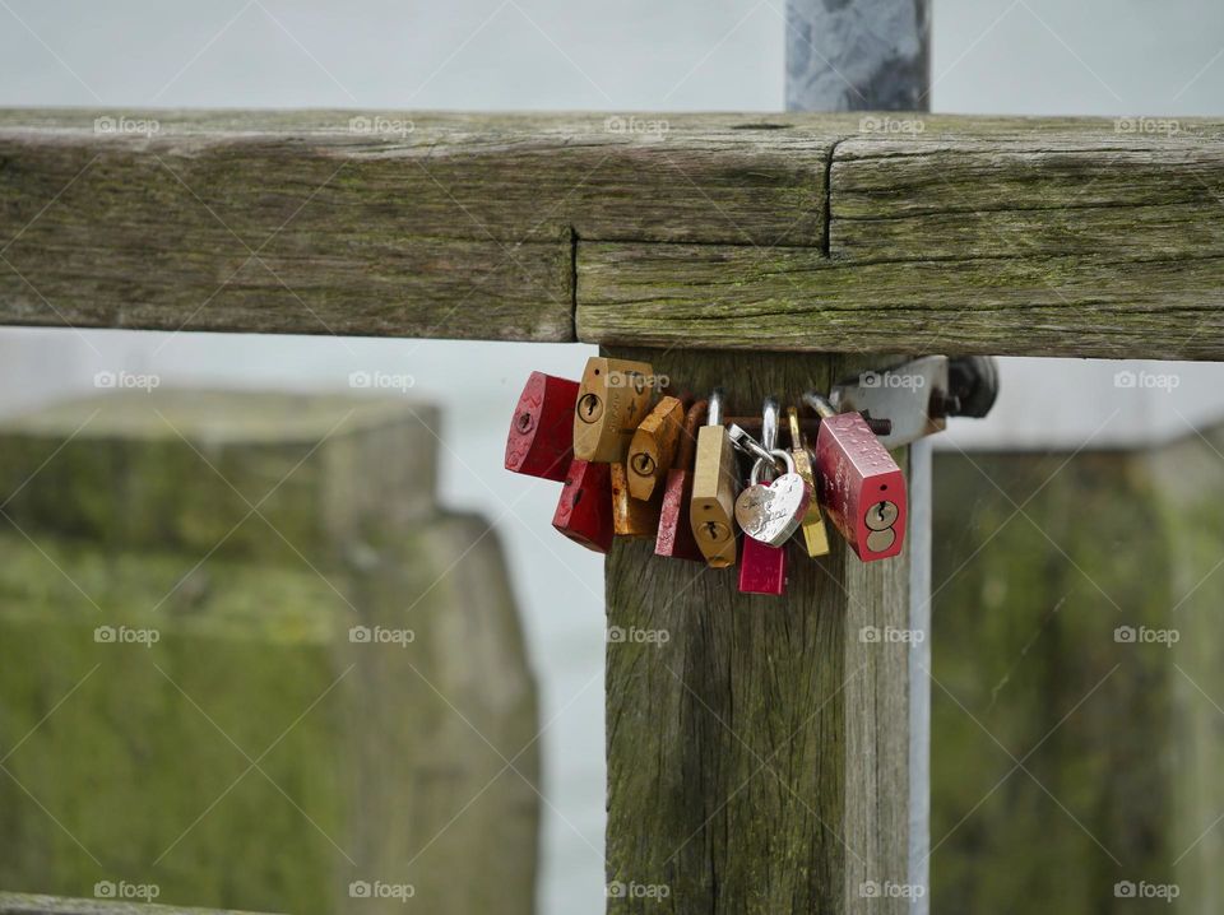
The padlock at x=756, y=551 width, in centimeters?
2.0cm.
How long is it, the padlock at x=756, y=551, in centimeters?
7.3cm.
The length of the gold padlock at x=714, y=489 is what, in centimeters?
6.6cm.
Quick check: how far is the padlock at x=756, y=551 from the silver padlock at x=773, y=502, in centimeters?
3.0cm.
